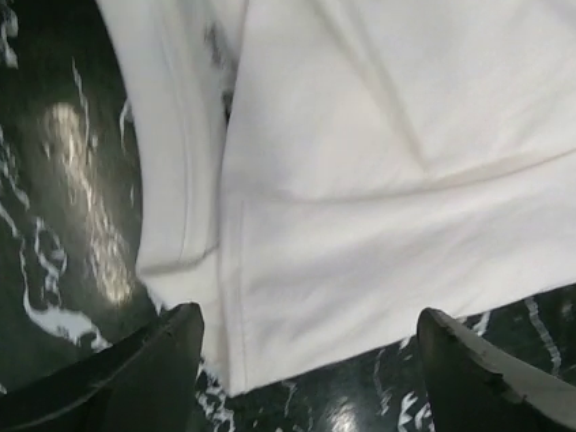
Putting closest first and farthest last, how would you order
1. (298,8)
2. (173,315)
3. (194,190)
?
1. (173,315)
2. (298,8)
3. (194,190)

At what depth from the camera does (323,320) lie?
257mm

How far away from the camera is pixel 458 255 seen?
0.26 m

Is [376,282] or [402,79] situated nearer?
[402,79]

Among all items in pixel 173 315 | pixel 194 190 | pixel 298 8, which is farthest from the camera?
pixel 194 190

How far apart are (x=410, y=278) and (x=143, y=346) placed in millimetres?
176

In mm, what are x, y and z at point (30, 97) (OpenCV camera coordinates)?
(-104, -48, 223)

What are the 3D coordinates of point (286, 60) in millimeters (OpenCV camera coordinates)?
(0, -64, 226)

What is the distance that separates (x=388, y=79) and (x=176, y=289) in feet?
0.45

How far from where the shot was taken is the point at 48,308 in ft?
0.82

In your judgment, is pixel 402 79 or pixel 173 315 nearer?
pixel 173 315

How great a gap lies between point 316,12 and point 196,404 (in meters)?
0.20

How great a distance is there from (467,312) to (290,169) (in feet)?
0.39

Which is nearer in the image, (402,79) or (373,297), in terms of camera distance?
(402,79)

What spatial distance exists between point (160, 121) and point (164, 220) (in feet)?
0.14

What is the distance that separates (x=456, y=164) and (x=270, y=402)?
16.1 centimetres

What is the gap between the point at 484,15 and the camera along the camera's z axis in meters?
0.24

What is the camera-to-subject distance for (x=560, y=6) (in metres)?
0.24

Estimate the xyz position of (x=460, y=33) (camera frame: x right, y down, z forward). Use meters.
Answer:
(0.077, -0.081, 0.237)

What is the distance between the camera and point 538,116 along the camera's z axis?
0.24 m

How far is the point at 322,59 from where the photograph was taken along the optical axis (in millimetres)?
228

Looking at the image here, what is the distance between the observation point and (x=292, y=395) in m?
0.29

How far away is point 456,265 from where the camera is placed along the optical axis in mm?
258
